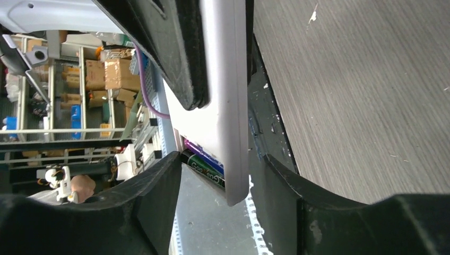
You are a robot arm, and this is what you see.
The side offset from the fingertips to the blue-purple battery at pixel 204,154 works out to 0.008 metres left.
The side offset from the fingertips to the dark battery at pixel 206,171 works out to 0.008 metres left.
